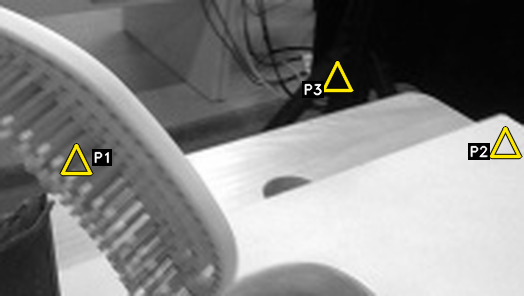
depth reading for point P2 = 54.0 cm.
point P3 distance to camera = 147.8 cm.
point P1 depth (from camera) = 16.2 cm.
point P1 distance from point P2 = 46.6 cm.
